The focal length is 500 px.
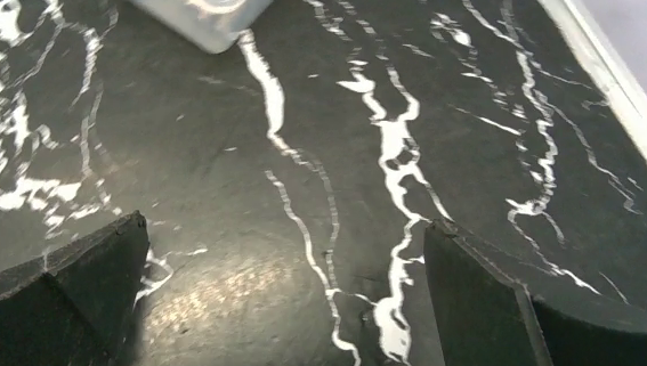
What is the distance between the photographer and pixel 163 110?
0.18 meters

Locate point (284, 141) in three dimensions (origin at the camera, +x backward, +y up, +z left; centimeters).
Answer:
(-18.6, 1.5, 1.5)

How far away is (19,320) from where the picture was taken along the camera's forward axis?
0.270 feet

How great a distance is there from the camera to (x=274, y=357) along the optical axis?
15.9cm

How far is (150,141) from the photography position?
174 mm

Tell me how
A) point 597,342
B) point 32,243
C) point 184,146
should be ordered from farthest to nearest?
1. point 184,146
2. point 32,243
3. point 597,342

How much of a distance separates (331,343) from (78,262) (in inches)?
3.52

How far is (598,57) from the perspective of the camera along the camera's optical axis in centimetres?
23.9

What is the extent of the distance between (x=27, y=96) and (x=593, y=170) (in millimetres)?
225

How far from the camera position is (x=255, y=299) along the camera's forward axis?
16.4 centimetres

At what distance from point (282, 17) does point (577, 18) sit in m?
0.15

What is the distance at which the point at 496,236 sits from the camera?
19.2 cm

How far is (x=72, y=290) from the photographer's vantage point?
3.97 inches

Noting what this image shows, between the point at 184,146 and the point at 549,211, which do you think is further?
the point at 549,211

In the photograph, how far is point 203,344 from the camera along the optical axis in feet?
0.51

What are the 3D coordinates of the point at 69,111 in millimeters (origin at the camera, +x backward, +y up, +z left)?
(-172, 26, 91)

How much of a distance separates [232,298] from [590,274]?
0.451 ft

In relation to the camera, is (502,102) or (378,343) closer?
(378,343)

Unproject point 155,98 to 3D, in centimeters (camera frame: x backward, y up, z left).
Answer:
(-18.0, 3.1, 6.2)

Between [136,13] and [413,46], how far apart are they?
0.12 meters

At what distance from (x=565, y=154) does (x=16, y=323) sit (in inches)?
8.09

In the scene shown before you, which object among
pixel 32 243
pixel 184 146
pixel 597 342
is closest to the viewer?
pixel 597 342

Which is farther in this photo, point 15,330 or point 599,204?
point 599,204
